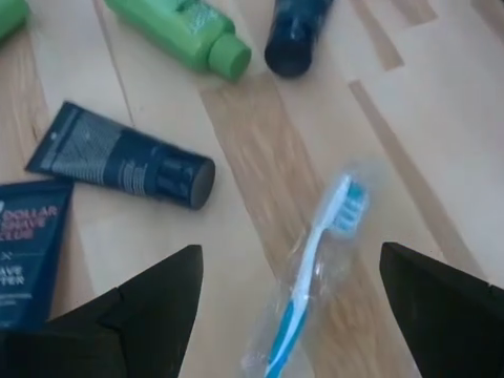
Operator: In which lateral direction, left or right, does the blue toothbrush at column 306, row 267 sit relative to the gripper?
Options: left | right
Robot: right
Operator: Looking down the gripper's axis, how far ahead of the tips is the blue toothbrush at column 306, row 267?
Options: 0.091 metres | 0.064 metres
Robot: 0.064 metres
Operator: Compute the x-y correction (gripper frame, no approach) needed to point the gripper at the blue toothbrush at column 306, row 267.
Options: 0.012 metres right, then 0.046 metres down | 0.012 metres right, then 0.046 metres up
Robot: 0.012 metres right, then 0.046 metres down
